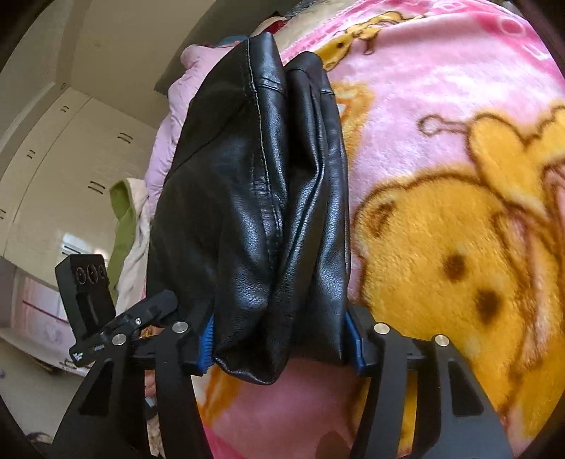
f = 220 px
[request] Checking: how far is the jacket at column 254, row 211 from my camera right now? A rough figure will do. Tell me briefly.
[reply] Looks like 94mm.
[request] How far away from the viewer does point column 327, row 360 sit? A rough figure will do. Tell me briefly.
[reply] 85mm.
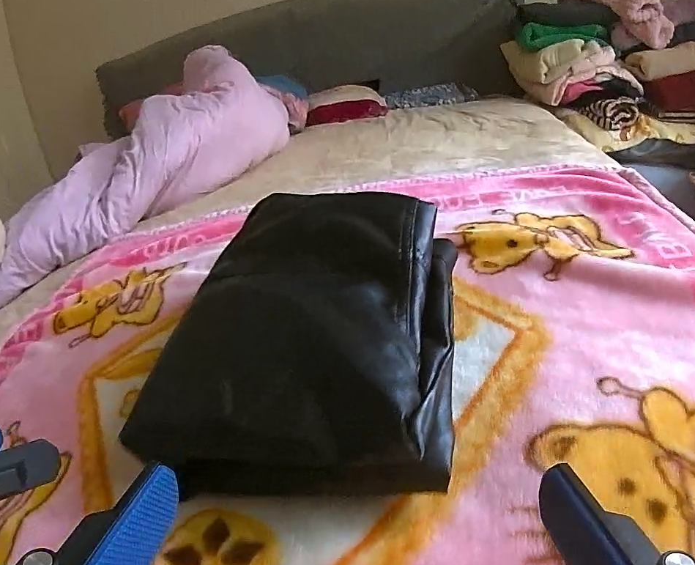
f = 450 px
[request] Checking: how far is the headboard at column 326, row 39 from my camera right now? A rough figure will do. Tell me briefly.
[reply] Looks like 1880mm.
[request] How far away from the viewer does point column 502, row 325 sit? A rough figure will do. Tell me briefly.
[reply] 388mm.
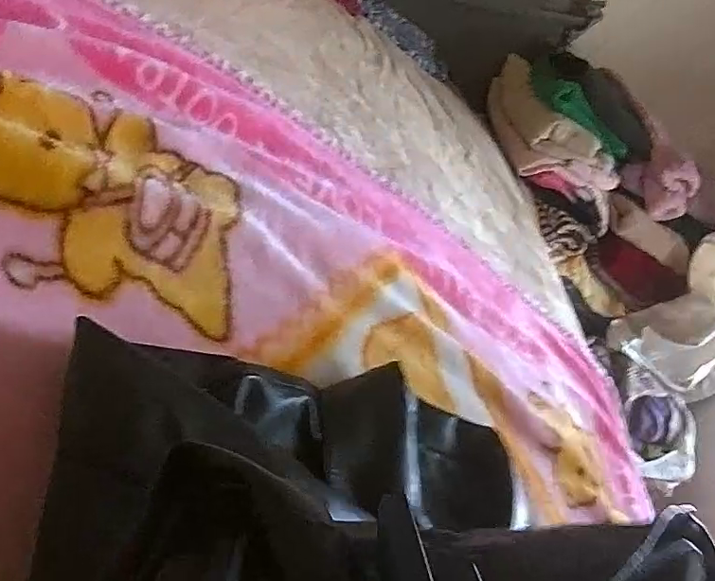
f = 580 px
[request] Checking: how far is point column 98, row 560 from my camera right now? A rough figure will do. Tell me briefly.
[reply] Looks like 163mm.
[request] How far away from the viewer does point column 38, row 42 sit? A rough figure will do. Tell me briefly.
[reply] 348mm.
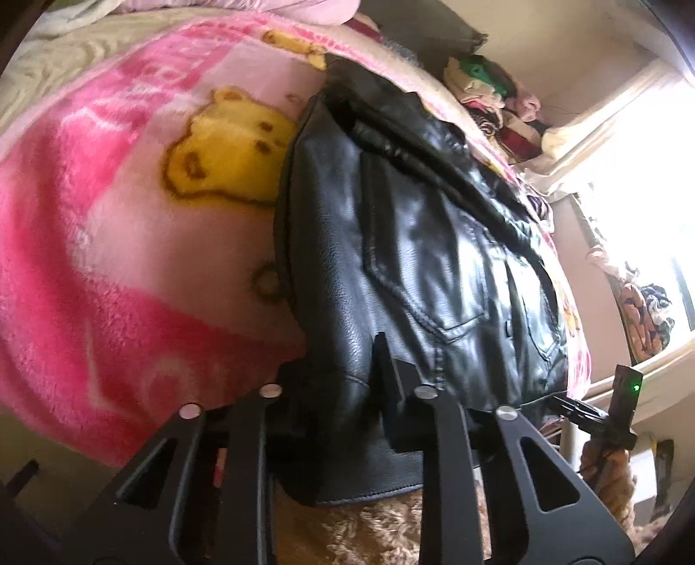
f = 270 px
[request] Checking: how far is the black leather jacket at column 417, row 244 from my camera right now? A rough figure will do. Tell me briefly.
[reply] Looks like 181mm.
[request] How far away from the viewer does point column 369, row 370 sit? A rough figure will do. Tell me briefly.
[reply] 100mm.
